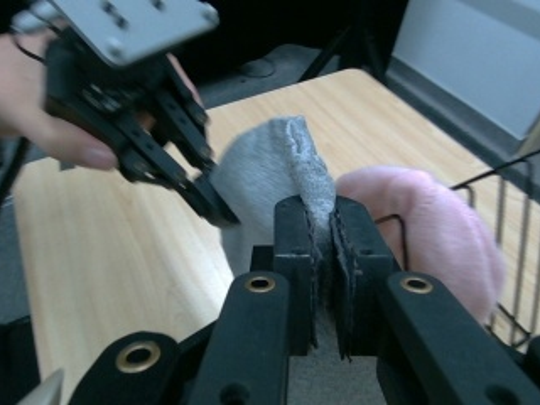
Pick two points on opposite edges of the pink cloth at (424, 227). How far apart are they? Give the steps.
True span: about 12.3 cm
Opposite edges: (350, 174), (504, 284)
Span in the image = sqrt((504 - 350)^2 + (284 - 174)^2) = 189 px
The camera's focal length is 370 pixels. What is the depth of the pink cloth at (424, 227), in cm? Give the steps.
Depth = focal length * true span / span in the image = 370 * 12.3 / 189 = 24.1 cm
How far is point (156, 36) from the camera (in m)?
0.156
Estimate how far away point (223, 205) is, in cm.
23.1
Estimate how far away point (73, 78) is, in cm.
18.6
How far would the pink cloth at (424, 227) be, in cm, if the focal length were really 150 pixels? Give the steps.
Depth = focal length * true span / span in the image = 150 * 12.3 / 189 = 9.8 cm
